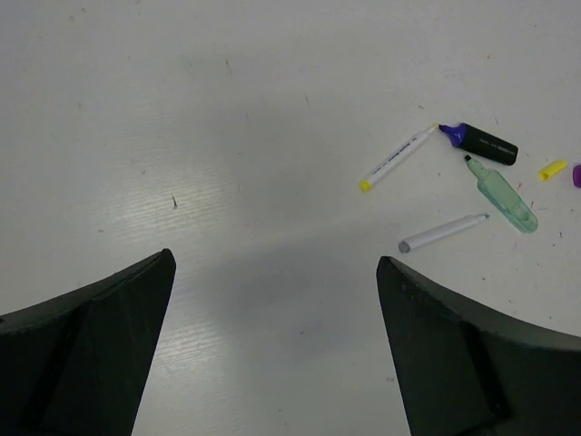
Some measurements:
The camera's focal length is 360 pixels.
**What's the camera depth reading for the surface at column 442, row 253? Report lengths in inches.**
15.1 inches

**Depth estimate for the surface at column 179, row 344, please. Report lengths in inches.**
13.1 inches

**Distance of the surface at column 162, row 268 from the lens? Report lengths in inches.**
5.3 inches

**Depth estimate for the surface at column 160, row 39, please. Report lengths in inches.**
13.3 inches

